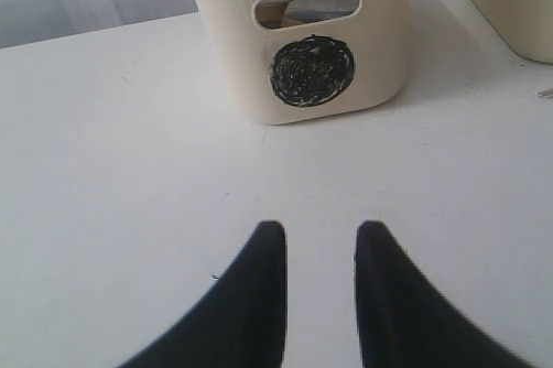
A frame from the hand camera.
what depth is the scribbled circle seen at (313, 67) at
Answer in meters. That's 0.433 m.
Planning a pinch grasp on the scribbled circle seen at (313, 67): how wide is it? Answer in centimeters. About 6.8 cm.
